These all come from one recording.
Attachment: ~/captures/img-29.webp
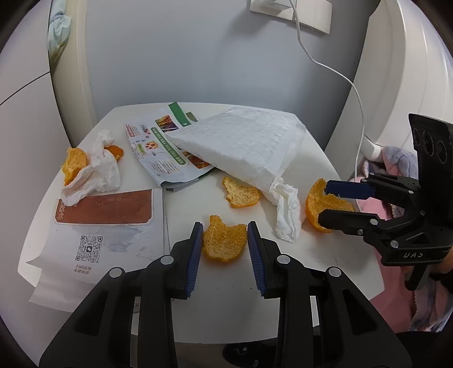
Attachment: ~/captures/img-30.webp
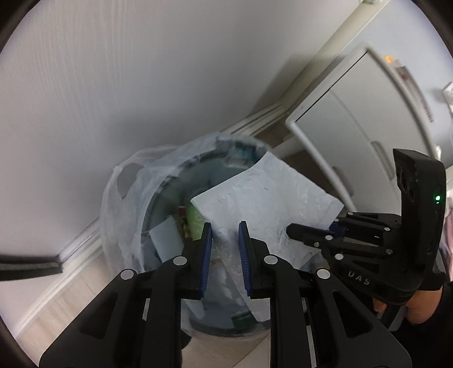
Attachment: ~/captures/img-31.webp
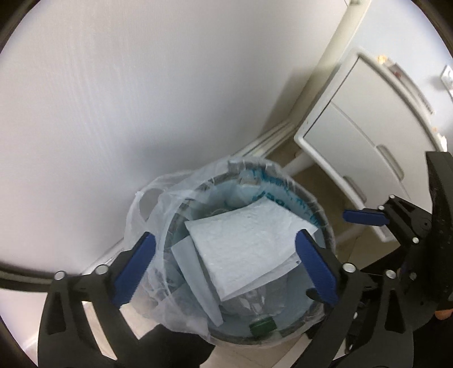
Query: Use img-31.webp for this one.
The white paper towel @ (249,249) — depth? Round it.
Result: Roughly 20 centimetres.
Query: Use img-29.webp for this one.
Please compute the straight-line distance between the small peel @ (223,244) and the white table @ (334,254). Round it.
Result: approx 10 centimetres
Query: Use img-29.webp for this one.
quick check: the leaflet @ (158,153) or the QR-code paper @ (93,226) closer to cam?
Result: Looks like the QR-code paper.
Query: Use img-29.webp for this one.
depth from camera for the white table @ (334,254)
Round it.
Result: About 12 centimetres from the camera.
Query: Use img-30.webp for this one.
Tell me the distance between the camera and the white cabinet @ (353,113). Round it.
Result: I'd estimate 24 centimetres.
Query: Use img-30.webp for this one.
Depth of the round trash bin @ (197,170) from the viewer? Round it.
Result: Roughly 22 centimetres from the viewpoint.
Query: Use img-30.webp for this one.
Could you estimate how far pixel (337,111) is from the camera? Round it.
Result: 26 centimetres.
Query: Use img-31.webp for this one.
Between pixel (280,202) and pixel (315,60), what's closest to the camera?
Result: Pixel (280,202) sits closer.
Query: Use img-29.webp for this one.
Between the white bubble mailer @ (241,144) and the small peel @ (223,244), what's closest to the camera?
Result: The closer one is the small peel.
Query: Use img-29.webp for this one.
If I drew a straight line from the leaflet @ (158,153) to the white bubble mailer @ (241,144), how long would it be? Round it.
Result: ~9 centimetres
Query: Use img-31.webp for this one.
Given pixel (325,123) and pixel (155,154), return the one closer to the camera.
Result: Pixel (155,154).
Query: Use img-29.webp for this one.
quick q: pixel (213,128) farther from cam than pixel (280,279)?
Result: yep
